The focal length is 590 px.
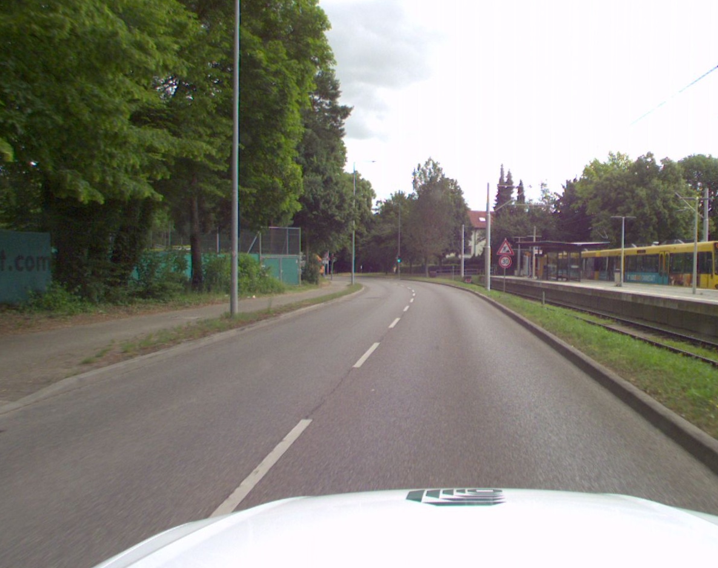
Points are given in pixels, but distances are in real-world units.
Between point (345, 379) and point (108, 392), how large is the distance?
2933 mm

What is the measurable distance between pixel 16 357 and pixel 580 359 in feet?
28.4

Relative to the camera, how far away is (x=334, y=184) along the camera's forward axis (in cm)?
4309

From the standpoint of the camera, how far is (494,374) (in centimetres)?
799

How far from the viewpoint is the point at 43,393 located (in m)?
7.80

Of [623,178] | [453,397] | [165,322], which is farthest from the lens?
[623,178]

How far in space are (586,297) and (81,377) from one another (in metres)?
27.4

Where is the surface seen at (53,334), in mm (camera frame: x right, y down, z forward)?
(-5992, 984, 12967)

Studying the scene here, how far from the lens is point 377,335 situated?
1341cm

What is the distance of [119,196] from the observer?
11476 millimetres

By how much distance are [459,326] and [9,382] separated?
9.63m

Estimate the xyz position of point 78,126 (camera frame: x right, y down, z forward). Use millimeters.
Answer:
(-4023, -2293, 9329)

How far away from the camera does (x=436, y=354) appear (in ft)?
33.4

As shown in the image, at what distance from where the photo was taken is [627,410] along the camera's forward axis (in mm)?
5803

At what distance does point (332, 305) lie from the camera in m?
24.3

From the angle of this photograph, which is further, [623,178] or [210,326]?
[623,178]

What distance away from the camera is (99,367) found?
9.20m

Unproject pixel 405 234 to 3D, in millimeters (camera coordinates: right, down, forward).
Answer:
(6038, -5954, 71261)

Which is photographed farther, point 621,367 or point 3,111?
point 3,111

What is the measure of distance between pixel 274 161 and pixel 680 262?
23.9 metres

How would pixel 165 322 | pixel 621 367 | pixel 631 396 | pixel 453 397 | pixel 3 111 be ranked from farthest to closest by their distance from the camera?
pixel 165 322
pixel 3 111
pixel 621 367
pixel 453 397
pixel 631 396

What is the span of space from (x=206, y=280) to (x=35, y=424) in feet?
74.8

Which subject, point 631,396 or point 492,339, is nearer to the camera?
point 631,396
